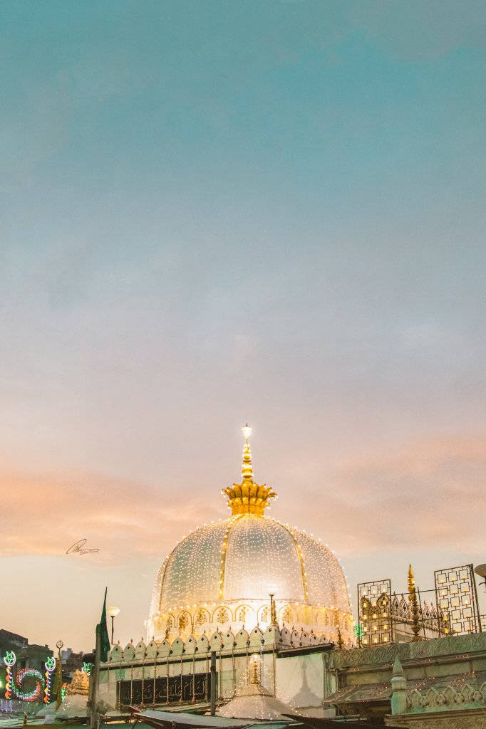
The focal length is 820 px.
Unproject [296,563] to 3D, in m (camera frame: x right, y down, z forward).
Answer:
(2.43, 9.00, 37.28)

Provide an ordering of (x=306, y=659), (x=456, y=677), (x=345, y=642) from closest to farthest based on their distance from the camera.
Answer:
(x=456, y=677), (x=306, y=659), (x=345, y=642)

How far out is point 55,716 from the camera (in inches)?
1062

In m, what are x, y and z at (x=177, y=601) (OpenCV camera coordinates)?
(-2.91, 10.60, 36.78)

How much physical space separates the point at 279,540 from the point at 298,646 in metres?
7.52

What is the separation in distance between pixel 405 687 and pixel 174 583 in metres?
17.2

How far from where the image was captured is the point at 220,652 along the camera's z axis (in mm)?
31469

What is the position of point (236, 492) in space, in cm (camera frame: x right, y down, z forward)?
(-35, 661, 4259)

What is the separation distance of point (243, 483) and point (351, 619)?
30.3ft

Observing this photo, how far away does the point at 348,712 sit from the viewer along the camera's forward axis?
2734cm

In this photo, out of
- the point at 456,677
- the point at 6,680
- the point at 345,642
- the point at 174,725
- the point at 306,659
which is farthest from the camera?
the point at 6,680

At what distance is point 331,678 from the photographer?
28.5 m

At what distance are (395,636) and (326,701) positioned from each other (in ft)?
26.0

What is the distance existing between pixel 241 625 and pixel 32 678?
18763mm

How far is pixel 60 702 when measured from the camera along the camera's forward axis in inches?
1248

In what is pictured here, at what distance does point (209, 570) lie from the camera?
122 ft

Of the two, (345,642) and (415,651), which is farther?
(345,642)

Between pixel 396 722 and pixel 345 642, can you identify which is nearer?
pixel 396 722

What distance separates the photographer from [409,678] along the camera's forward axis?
85.8ft

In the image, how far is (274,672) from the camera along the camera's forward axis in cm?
3000

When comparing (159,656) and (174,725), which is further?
(159,656)

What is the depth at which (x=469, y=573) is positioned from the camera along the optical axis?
2727 centimetres

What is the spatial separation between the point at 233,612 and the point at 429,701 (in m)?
15.4
